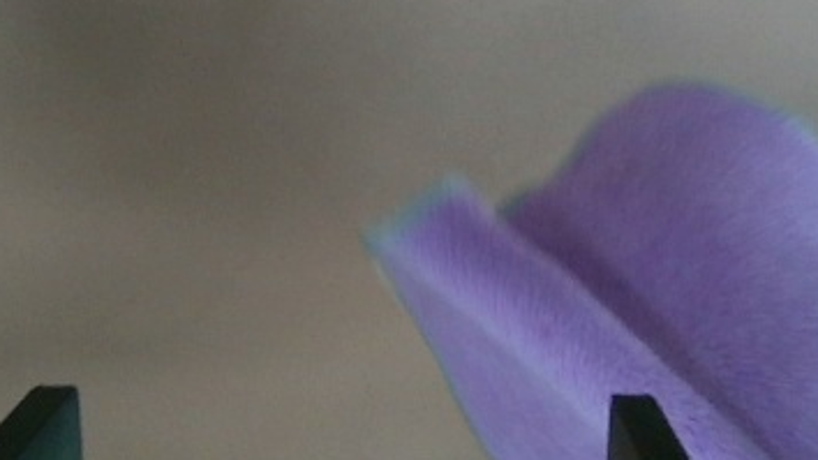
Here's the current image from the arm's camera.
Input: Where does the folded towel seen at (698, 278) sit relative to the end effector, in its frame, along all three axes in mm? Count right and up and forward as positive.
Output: [97, 3, 98]
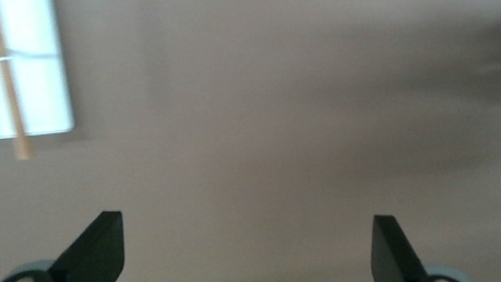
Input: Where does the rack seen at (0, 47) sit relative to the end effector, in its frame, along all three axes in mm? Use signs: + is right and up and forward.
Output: [-292, 70, 303]
